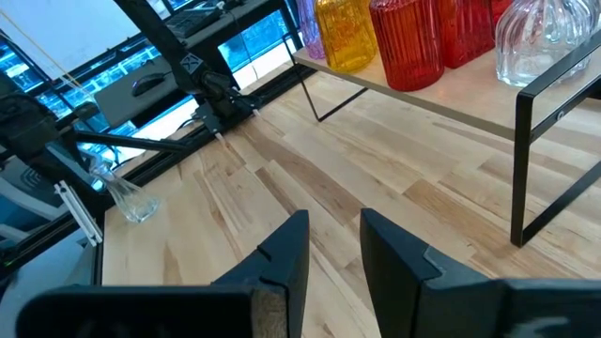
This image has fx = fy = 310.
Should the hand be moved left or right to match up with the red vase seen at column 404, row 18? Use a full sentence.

From the hand's current position, the red vase seen at column 404, row 18 is to the right.

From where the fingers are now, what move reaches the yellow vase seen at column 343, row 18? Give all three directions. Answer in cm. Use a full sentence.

From the current fingertip position, the yellow vase seen at column 343, row 18 is reached by moving 3.3 centimeters right, 9.8 centimeters up and 30.6 centimeters forward.

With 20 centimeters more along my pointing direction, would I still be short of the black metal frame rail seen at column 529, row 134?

Nope

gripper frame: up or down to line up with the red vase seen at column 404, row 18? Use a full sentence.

For pointing at the red vase seen at column 404, row 18, the required vertical shift in the gripper frame is up.

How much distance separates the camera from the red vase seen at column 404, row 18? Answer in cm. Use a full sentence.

From where the picture was taken, the red vase seen at column 404, row 18 is about 27.6 centimeters away.

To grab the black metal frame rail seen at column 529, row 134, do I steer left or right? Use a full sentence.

To line up with the black metal frame rail seen at column 529, row 134, the gripper must shift right.

